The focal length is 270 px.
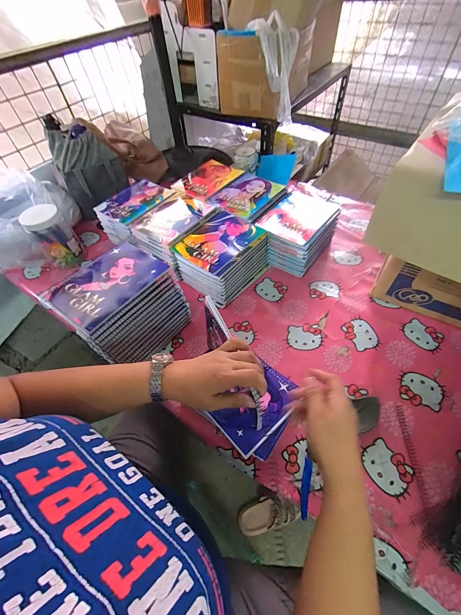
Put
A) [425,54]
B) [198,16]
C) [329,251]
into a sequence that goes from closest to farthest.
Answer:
[329,251] → [198,16] → [425,54]

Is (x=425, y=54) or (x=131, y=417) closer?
(x=131, y=417)

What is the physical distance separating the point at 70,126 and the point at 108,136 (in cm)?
15.9

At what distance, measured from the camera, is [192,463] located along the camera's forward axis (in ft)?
3.518

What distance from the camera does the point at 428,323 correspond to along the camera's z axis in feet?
1.997

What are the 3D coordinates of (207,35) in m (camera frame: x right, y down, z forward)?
(-0.074, -0.910, 0.961)

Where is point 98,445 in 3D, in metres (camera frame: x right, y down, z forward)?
(-0.138, 0.148, 0.279)

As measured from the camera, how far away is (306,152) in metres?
1.371

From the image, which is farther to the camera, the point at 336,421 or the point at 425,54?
the point at 425,54

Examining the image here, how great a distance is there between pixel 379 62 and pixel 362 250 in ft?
4.015

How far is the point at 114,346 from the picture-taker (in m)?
0.514

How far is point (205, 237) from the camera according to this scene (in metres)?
0.694

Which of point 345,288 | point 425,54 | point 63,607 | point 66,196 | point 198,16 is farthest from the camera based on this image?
point 425,54

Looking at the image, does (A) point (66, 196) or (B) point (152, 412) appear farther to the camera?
(A) point (66, 196)

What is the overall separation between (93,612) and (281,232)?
2.292ft

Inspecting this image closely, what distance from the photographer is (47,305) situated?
760 millimetres

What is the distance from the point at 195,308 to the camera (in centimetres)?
70.3

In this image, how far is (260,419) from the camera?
0.453 meters

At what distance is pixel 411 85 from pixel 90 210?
5.274 ft

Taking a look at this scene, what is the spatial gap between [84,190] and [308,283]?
2.540 ft

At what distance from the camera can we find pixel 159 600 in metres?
0.178

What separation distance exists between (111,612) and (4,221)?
0.868 m

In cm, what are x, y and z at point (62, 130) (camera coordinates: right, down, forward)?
(-49.6, -52.2, 84.8)
